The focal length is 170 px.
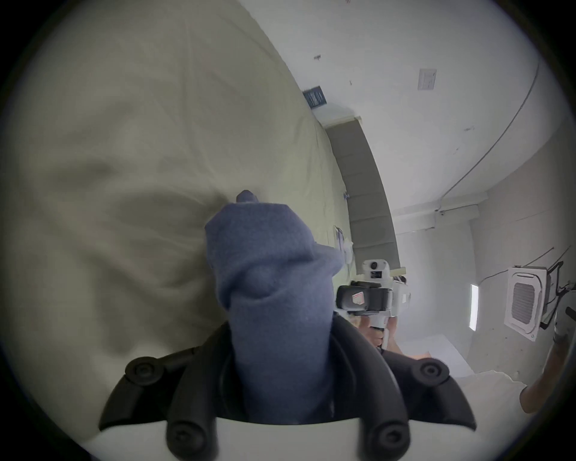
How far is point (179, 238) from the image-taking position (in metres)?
0.105

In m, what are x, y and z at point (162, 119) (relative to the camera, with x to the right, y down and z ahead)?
(-0.102, -0.090, 0.093)

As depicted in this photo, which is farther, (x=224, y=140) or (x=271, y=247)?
(x=224, y=140)

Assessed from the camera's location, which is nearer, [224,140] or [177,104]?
[177,104]

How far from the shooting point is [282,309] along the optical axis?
0.065m

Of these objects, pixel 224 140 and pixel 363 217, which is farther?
pixel 363 217

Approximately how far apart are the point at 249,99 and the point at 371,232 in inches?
40.27

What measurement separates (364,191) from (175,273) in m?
1.179

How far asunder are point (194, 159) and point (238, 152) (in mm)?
71

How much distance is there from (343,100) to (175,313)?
4.659 feet

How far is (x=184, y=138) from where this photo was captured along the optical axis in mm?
115

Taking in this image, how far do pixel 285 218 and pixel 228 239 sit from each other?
0.030 m

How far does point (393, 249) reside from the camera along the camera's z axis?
0.967 m

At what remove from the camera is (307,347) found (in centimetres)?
6.2

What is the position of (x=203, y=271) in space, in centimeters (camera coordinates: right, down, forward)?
(-6.5, 3.1, 11.9)

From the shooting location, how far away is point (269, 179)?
24.6 cm

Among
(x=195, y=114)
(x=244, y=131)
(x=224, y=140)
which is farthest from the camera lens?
(x=244, y=131)

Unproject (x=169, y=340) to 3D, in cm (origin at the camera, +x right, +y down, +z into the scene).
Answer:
(-7.7, 7.0, 7.7)

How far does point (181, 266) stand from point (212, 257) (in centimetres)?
4.1

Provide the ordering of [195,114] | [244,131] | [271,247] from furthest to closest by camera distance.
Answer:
[244,131] > [195,114] > [271,247]

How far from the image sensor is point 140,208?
0.080 meters

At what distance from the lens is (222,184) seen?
15.4cm

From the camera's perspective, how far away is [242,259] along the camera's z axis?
7.3 centimetres
